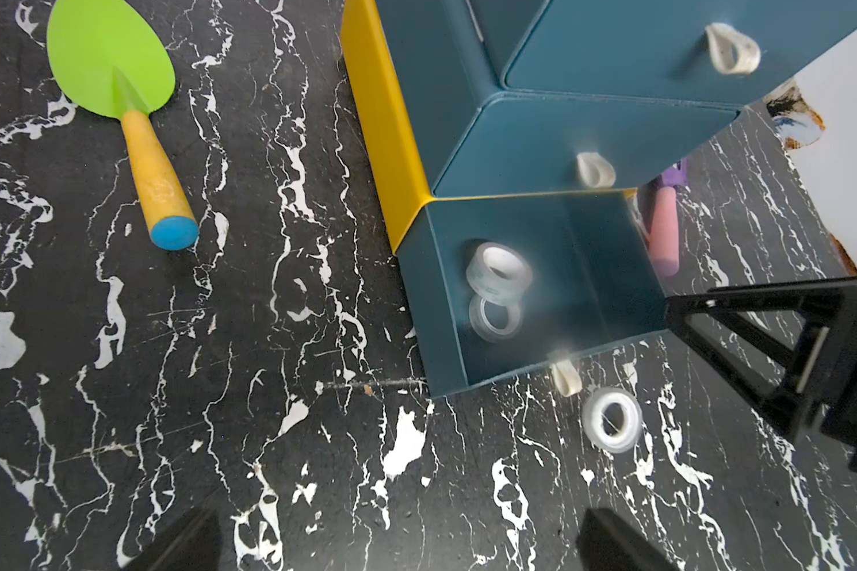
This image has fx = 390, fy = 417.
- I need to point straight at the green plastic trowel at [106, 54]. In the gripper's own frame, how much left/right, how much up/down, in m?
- Go 0.207 meters left and 0.116 meters up.
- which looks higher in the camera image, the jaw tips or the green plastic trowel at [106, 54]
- In the camera image, the green plastic trowel at [106, 54] appears higher than the jaw tips.
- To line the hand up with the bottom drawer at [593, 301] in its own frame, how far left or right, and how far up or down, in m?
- It's 0.169 meters right and 0.059 meters down in the gripper's frame.
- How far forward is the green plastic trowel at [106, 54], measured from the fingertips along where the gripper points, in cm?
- Roughly 25.4 centimeters.
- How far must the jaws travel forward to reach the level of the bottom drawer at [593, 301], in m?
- Still 0.246 meters.
